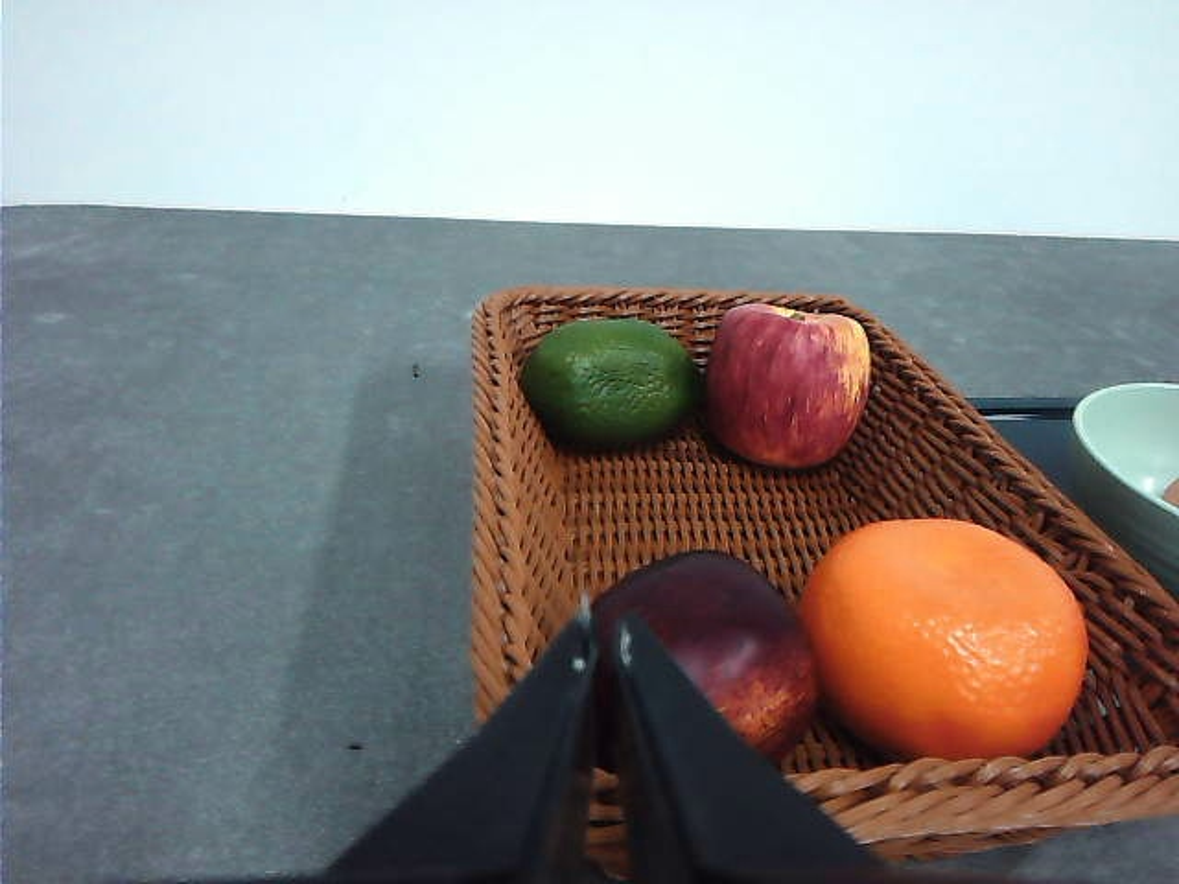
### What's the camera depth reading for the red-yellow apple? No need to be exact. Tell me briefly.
Somewhere near 344 millimetres.

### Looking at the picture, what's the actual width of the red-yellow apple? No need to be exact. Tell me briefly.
Looks like 68 millimetres.

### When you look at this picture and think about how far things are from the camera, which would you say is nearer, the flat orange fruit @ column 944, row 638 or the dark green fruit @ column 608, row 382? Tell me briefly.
the flat orange fruit

